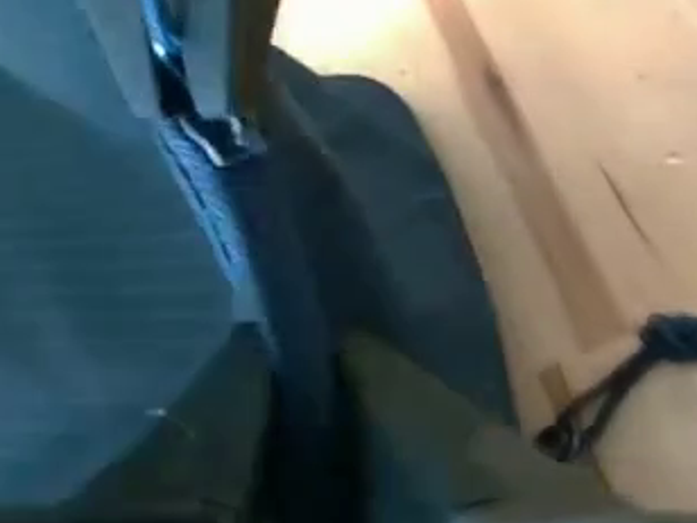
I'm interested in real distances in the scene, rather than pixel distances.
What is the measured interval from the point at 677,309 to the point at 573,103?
0.168 ft

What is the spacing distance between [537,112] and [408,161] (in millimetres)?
32

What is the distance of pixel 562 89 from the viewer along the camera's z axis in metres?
0.17

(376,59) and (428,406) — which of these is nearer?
(428,406)

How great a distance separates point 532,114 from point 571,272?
3.9 centimetres

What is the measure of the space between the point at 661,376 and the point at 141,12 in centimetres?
11.8

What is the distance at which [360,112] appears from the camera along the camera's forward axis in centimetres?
19.1

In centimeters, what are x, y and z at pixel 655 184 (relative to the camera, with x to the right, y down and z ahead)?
(6.1, -1.6, 15.9)

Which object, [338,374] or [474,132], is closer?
[338,374]

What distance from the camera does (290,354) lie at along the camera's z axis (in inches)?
3.73

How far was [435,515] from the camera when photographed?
0.224ft

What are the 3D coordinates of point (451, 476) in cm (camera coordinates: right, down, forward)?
(0.9, 1.8, 6.6)

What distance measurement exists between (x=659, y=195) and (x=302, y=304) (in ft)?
0.30

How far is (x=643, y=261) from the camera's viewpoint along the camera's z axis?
15.7 cm

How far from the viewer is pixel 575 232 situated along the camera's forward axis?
6.55 inches

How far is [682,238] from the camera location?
0.15 meters

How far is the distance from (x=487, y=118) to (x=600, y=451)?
0.263 ft

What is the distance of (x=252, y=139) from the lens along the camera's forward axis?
0.10m

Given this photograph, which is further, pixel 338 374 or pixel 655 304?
pixel 655 304

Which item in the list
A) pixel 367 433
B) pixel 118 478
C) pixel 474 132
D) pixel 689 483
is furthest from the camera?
pixel 474 132

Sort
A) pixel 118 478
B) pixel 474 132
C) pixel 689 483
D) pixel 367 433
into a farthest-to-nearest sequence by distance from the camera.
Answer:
pixel 474 132 → pixel 689 483 → pixel 367 433 → pixel 118 478

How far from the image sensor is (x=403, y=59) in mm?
205

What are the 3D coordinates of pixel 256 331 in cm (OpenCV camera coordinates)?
(-1.2, 0.9, 9.7)
